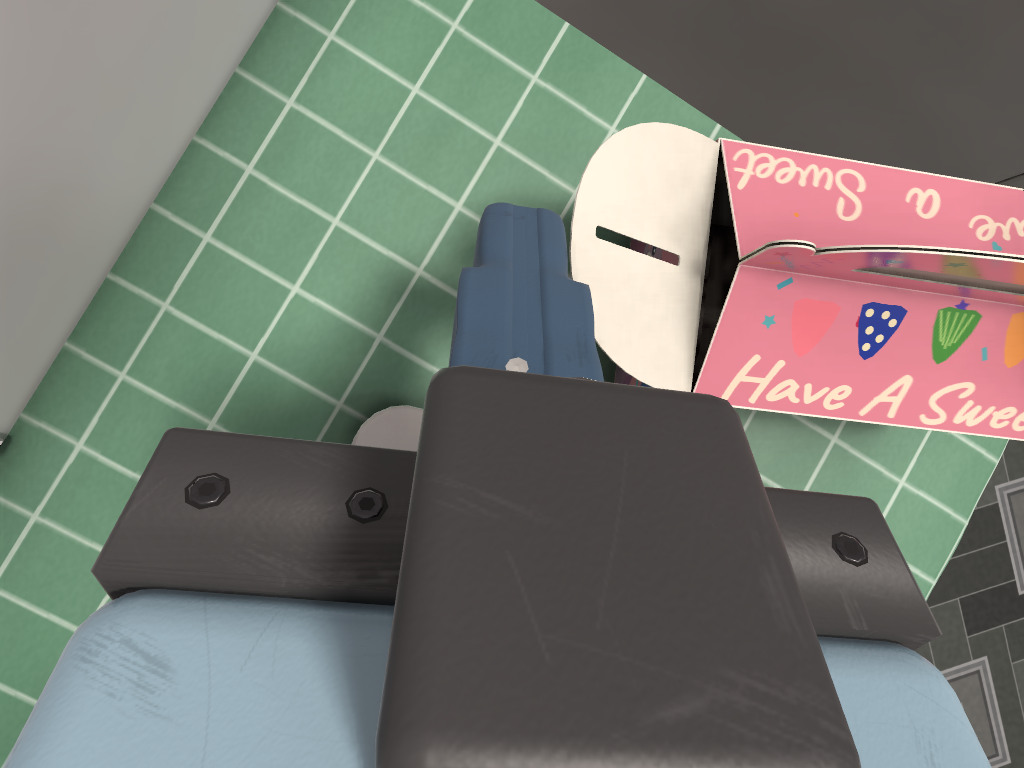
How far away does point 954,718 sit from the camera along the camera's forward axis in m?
0.062

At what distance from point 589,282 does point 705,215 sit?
53 millimetres

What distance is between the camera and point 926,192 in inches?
7.13

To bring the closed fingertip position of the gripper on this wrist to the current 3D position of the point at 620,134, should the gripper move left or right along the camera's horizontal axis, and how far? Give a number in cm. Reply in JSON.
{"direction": "right", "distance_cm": 2.7}

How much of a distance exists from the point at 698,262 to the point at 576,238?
0.164 ft

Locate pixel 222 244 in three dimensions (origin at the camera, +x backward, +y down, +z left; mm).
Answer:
(-237, -56, 116)

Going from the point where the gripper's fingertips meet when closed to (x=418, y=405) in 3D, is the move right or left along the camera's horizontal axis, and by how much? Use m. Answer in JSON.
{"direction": "left", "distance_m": 0.040}

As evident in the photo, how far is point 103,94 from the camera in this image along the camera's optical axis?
0.598 ft

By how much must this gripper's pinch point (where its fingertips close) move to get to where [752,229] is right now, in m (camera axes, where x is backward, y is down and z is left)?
(-0.011, -0.009, -0.066)

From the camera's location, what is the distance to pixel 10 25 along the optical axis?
0.473ft

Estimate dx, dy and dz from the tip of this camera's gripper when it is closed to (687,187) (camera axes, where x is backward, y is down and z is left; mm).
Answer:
(-14, -22, -49)

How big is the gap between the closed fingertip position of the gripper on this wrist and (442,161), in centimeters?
11.3

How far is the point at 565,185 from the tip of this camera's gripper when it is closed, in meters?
0.112

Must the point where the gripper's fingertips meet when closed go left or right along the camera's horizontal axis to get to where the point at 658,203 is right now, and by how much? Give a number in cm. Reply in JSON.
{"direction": "right", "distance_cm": 3.9}

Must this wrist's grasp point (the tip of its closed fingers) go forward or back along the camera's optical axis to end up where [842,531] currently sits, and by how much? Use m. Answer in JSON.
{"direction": "back", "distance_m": 0.077}

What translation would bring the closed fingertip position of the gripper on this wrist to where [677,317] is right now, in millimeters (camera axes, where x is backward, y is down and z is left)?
(-16, 15, -47)

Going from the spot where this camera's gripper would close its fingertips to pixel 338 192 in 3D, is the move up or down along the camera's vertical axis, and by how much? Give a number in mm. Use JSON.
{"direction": "up", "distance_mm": 44}

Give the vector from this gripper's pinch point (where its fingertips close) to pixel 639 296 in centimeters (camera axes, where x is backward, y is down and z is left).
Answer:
(-0.5, 1.1, -3.4)

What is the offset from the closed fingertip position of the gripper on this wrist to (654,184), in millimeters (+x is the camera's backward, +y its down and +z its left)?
(-5, -20, -38)

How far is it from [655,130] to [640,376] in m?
0.066
